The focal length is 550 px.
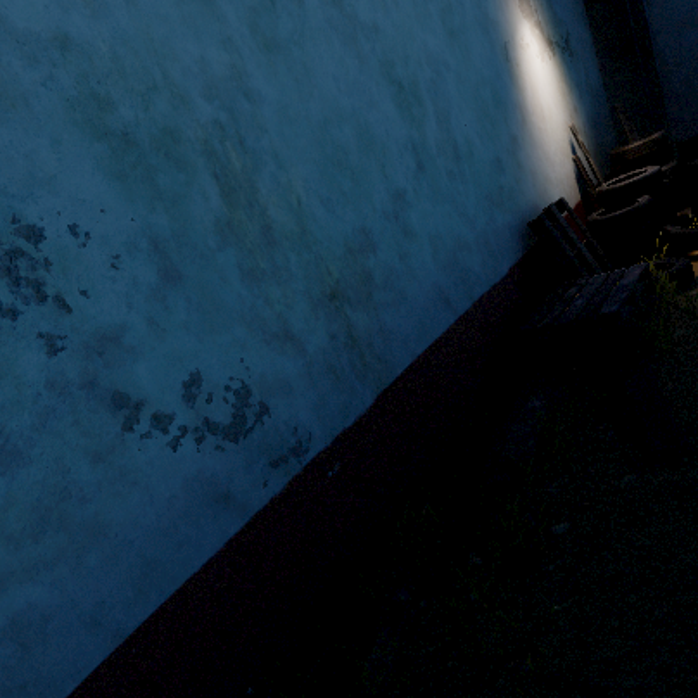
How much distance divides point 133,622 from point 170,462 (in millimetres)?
640

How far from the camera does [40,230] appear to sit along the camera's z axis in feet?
6.86

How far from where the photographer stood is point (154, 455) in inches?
88.1

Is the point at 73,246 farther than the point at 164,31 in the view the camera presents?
No

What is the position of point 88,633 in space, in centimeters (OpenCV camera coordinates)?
(-95, 104, 189)

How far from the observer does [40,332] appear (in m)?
2.01

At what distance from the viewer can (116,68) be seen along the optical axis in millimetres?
2488

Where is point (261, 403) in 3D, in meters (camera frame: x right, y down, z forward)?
(-0.44, 0.28, 2.72)

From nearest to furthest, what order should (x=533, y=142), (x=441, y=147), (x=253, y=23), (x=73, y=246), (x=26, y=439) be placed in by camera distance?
1. (x=26, y=439)
2. (x=73, y=246)
3. (x=253, y=23)
4. (x=441, y=147)
5. (x=533, y=142)

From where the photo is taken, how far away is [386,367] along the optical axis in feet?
11.7

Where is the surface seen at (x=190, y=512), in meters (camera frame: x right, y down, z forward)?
(-0.69, 0.71, 2.31)

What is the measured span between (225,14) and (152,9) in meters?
0.47

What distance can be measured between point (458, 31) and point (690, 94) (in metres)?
5.34

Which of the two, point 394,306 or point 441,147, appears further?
point 441,147

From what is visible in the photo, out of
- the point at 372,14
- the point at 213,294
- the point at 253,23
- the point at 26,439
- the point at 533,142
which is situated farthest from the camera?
the point at 533,142

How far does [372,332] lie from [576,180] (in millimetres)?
5090

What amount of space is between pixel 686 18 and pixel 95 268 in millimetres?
9415

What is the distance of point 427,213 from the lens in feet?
14.1

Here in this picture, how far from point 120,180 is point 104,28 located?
654 mm

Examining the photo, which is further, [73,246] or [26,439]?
[73,246]

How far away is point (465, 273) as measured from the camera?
15.1ft

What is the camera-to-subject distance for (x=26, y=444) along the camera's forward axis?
1.89 metres

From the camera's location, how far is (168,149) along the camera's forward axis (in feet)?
8.56
